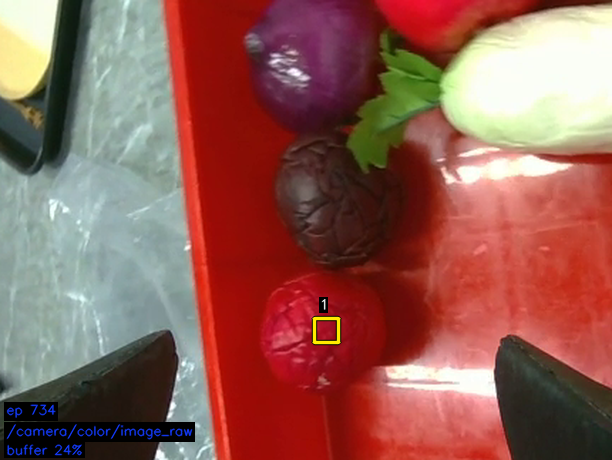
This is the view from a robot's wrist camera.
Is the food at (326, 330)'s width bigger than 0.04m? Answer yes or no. yes
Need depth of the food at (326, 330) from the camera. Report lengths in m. 0.266m
